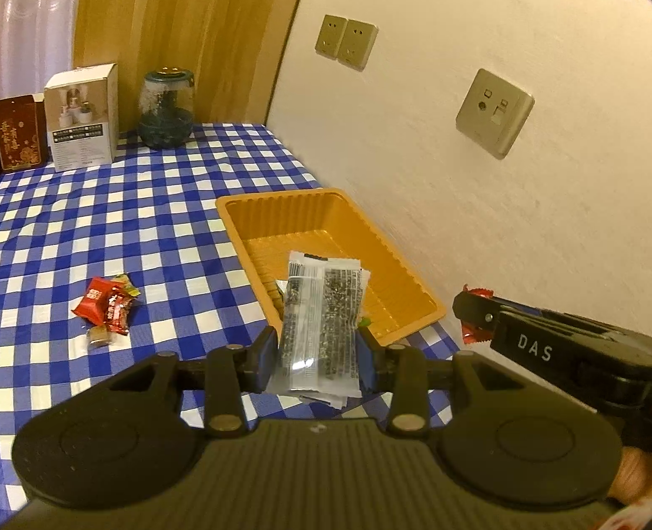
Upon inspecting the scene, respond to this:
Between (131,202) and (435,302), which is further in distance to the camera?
(131,202)

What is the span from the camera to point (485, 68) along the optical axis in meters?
0.298

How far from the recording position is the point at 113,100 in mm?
454

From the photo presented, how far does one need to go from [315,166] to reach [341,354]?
55.5cm

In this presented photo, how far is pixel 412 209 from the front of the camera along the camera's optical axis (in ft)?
1.507

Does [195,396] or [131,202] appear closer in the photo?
[195,396]

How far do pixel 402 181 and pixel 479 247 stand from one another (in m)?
0.161

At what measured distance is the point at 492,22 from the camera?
0.860ft

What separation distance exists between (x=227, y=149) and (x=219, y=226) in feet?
0.870

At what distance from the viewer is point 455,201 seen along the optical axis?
39.3cm

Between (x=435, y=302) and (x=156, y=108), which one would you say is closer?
(x=435, y=302)

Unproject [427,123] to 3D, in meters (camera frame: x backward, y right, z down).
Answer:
(-0.398, 0.146, -0.201)

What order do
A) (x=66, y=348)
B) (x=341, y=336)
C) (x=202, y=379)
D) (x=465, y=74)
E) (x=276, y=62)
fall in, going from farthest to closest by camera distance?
(x=276, y=62) > (x=465, y=74) > (x=66, y=348) > (x=341, y=336) > (x=202, y=379)

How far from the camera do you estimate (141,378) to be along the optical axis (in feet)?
0.245

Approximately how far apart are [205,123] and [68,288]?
1.819 ft

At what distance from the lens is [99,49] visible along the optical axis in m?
0.399

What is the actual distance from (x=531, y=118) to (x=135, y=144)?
72.0cm

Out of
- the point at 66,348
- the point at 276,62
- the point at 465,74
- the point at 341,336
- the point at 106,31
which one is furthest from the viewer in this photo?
the point at 276,62

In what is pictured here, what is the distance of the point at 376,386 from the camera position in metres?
0.098

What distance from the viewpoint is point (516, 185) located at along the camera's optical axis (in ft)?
1.030

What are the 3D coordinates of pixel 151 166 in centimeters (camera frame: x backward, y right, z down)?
(-51.8, -33.7, -19.0)

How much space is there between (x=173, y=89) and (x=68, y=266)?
1.268 feet

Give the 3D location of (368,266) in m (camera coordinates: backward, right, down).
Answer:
(-0.459, 0.062, 0.002)
